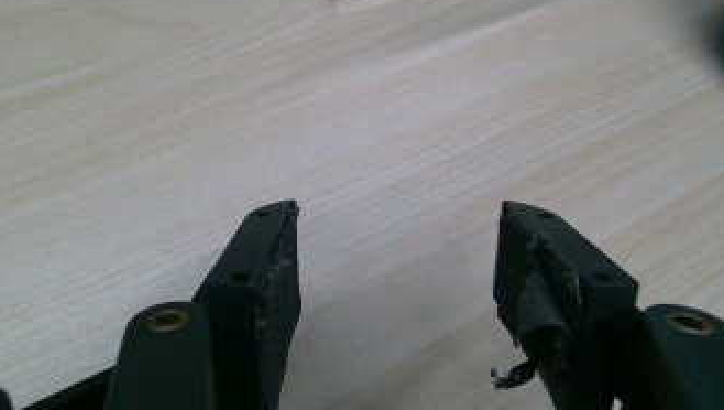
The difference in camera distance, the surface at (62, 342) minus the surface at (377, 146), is -0.037 meters.
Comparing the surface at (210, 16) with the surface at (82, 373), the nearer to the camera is the surface at (82, 373).
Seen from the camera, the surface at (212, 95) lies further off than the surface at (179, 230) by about 0.023 meters.
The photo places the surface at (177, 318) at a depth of 0.068 meters.
